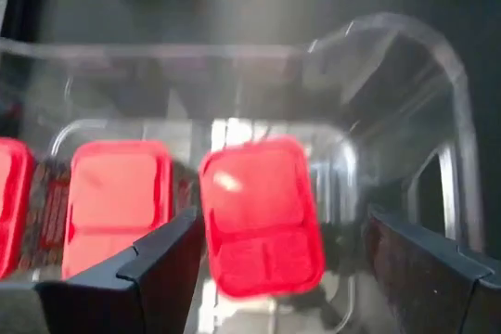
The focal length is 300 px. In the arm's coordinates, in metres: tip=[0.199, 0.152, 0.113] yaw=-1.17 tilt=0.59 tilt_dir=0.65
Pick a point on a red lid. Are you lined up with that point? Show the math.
Red lid: pixel (263, 228)
Going straight down, the gripper lands at: (285, 224)
Error right in the picture ≈ -0.010 m
Error up in the picture ≈ -0.001 m
Picture right, in the arm's axes = (cos(yaw), sin(yaw)) = (cos(-1.17), sin(-1.17)) = (0.390, -0.921)
Picture up, in the arm's axes = (-sin(yaw), cos(yaw)) = (0.921, 0.390)
Move = error right × picture right + error up × picture up = -0.010 × (0.390, -0.921) + (-0.001) × (0.921, 0.390) = (-0.005, 0.009) m
Target = tip + move = (0.199, 0.152) + (-0.005, 0.009) = (0.194, 0.161) m
Distance to move = √((-0.005)² + 0.009²) = 0.010 m
Lined up (within 0.02 m)? 0.010 < 0.02, so yes
